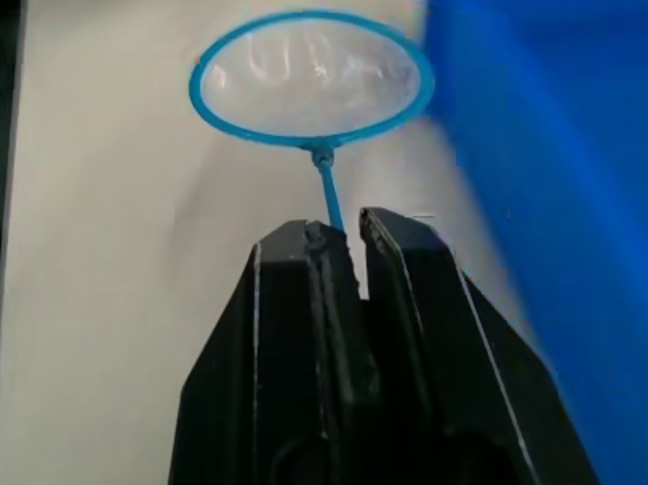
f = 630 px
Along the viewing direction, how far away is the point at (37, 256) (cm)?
27.0 cm
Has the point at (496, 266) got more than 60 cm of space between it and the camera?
nope
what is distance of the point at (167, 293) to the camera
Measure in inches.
10.2 in
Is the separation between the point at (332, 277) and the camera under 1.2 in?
nope
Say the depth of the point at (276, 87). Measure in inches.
7.8 in
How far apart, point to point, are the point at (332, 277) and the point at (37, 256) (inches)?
9.2 in
